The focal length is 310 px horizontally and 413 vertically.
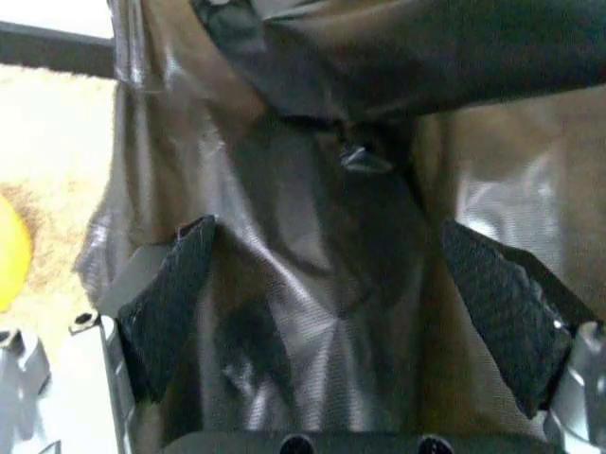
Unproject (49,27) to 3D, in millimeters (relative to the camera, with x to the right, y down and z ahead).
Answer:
(-305, -185, 367)

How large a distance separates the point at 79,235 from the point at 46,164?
8.3 centimetres

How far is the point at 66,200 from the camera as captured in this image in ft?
1.19

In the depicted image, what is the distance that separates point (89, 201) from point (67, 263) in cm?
6.0

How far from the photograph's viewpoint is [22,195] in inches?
13.79

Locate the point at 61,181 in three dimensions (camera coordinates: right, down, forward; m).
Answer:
(-0.291, -0.045, 0.366)

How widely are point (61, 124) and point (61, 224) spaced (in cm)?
10.6

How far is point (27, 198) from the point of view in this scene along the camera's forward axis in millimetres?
351

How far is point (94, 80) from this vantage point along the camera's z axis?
415 millimetres

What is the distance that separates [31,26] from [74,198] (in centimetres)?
16.3

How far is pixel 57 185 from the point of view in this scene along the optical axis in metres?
0.36

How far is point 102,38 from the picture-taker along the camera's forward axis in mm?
385

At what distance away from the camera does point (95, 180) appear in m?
0.38

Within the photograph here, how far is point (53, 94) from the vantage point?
39.4 centimetres

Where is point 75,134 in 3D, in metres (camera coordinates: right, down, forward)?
(-0.289, -0.092, 0.387)

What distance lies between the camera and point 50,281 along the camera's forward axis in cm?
33.3

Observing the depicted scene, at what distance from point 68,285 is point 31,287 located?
3.4cm

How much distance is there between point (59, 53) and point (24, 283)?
0.22m
